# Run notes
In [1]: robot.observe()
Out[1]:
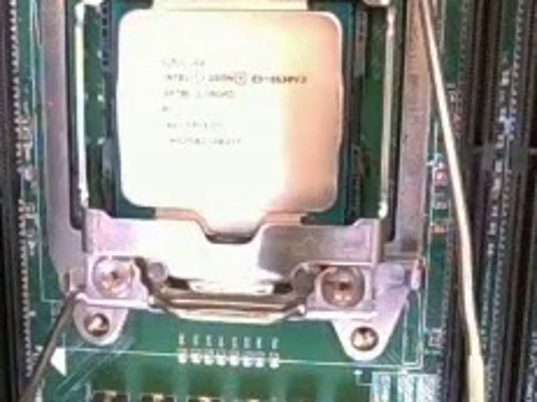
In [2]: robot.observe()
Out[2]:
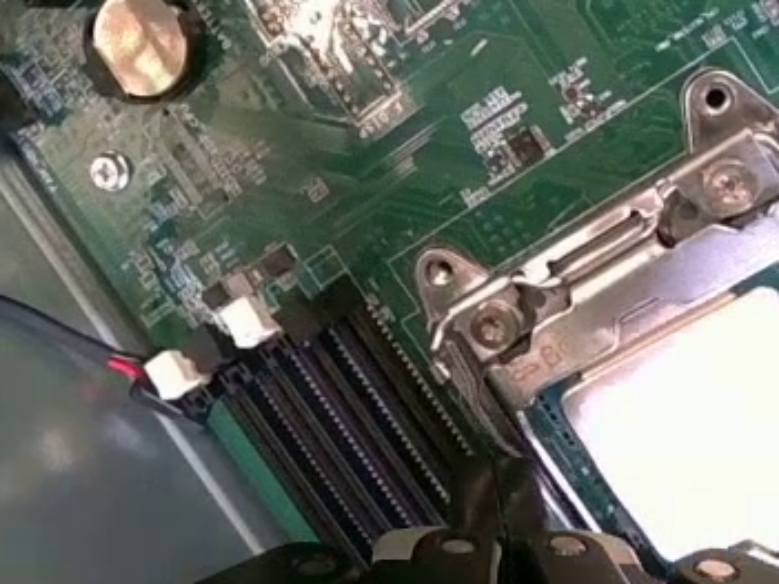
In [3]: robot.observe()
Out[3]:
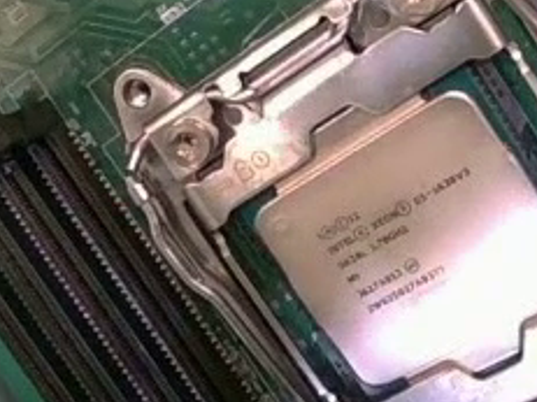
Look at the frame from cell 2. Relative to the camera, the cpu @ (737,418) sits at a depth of 14.6cm.
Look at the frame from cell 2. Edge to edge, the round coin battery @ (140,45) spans 2.1cm.
